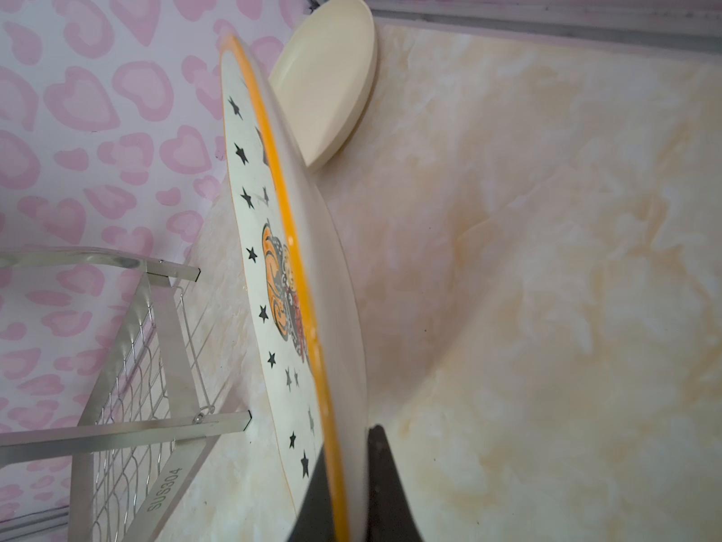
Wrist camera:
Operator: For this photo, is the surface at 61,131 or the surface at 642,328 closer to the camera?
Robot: Between the surface at 61,131 and the surface at 642,328, the one that comes first in depth is the surface at 642,328.
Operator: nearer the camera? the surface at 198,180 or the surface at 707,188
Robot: Of the two, the surface at 198,180 and the surface at 707,188, the one nearest the camera is the surface at 707,188.
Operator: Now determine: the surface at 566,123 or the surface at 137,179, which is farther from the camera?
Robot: In terms of distance to the camera, between the surface at 566,123 and the surface at 137,179 the larger belongs to the surface at 137,179.
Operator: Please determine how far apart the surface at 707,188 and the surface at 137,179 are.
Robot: In the real scene, the surface at 707,188 and the surface at 137,179 are separated by 613 mm, point to point.
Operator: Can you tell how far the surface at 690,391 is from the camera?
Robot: In this image, the depth of the surface at 690,391 is roughly 136 mm.
